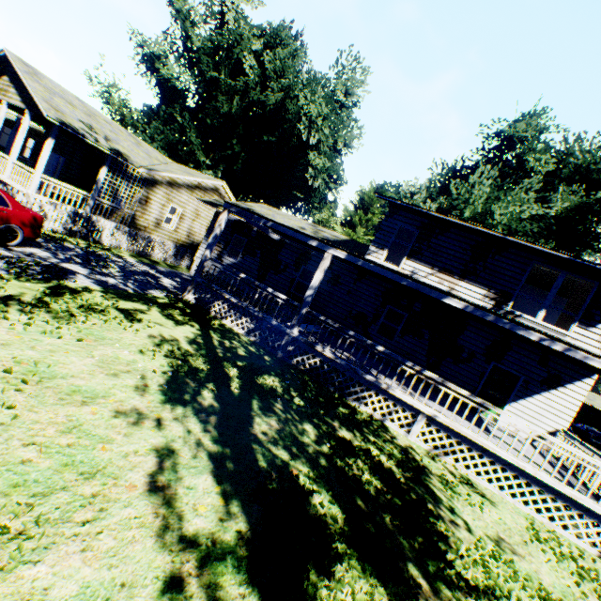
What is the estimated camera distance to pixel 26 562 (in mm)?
2465

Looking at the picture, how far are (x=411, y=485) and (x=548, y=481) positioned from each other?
168 inches

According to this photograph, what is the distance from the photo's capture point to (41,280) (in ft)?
26.0

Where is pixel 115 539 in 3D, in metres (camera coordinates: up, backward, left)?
(-2.32, -2.92, 1.80)

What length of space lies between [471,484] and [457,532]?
2904 mm

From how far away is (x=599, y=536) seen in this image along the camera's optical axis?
25.8 feet

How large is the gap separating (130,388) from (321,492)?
3.71 metres

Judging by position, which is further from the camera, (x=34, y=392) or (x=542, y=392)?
(x=542, y=392)

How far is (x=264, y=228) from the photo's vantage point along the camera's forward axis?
50.6ft

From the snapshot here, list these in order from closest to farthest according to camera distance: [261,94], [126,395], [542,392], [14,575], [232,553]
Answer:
[14,575] < [232,553] < [126,395] < [542,392] < [261,94]

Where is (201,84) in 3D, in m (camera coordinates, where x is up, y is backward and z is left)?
(30.82, -42.97, 14.17)

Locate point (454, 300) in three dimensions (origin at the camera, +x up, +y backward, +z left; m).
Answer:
(0.01, -8.96, -4.61)

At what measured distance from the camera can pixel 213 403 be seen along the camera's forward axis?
605 centimetres

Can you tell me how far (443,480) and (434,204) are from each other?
30549 millimetres

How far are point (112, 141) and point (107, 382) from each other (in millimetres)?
16735

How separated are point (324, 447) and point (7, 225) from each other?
10.9 m

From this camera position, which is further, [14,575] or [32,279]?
[32,279]

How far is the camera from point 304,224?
20.6 metres

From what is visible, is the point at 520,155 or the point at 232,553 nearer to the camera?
the point at 232,553

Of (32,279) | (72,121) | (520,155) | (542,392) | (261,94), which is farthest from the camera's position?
(261,94)

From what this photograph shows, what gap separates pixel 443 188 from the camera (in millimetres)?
33344

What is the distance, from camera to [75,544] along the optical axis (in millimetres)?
2740

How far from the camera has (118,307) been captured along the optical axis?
856 cm
